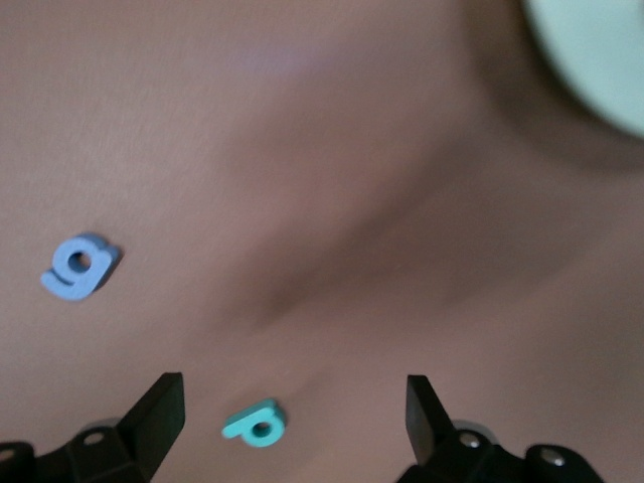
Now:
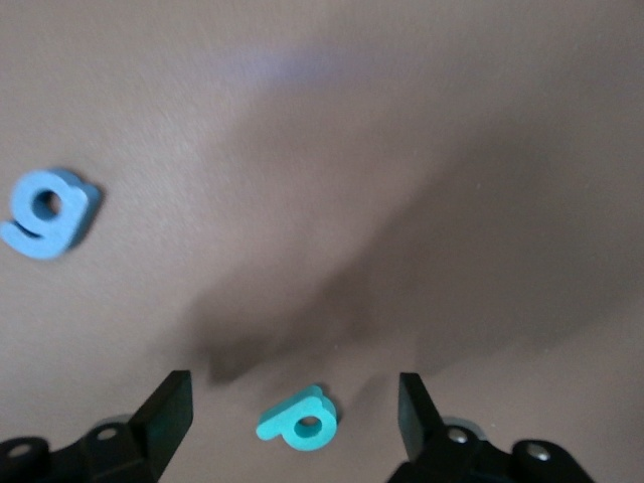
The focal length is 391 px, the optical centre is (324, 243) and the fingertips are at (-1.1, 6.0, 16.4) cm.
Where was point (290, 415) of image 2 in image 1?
[248, 421]
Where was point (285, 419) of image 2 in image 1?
[244, 423]
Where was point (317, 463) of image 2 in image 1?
[268, 457]
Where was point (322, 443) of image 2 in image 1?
[272, 441]
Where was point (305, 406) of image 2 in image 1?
[260, 414]
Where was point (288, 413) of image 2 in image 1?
[247, 419]
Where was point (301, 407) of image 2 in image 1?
[257, 415]
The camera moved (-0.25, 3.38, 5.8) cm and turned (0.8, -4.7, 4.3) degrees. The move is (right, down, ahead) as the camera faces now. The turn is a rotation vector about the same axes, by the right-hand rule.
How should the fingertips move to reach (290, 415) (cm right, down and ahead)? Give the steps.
Match in image 1: (248, 421)
Lens distortion: small
Corrected for the turn = (248, 421) rotated by (-0.8, 4.7, -4.3) degrees = (294, 430)
Disparity in y = 430 - 415 = 15 px
Pixels from centre = 430 - 243 = 187 px
Depth = (focal length × move down - pixels from centre × move ahead) / disparity = (391 × 3.38 - 187 × 5.8) / 15 = (1321.58 - 1084.6) / 15 = 236.98 / 15 = 15.8 cm
Right of the camera = (x - centre x) × depth / focal length = (290 - 324) × 15.8 / 391 = -1.4 cm
Down from the camera = (y - centre y) × depth / focal length = (415 - 243) × 15.8 / 391 = 7.0 cm
Offset = (right, down, depth) - fingertips = (-1.4, 7.0, 15.8) - (-1.1, 6.0, 16.4) = (-0.3, 1.0, -0.6) cm
Between the fingers? maybe
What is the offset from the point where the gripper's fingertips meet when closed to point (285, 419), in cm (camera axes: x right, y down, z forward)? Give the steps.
Match in image 1: (244, 423)
Lens distortion: small
Corrected for the turn = (244, 423) rotated by (-0.8, 4.7, -4.3) degrees = (290, 432)
Disparity in y = 432 - 419 = 13 px
Pixels from centre = 432 - 243 = 189 px
Depth = (focal length × move down - pixels from centre × move ahead) / disparity = (391 × 3.38 - 189 × 5.8) / 13 = (1321.58 - 1096.2) / 13 = 225.38 / 13 = 17.3 cm
Right of the camera = (x - centre x) × depth / focal length = (285 - 324) × 17.3 / 391 = -1.7 cm
Down from the camera = (y - centre y) × depth / focal length = (419 - 243) × 17.3 / 391 = 7.8 cm
Offset = (right, down, depth) - fingertips = (-1.7, 7.8, 17.3) - (-1.1, 6.0, 16.4) = (-0.6, 1.8, 0.9) cm
Between the fingers? maybe
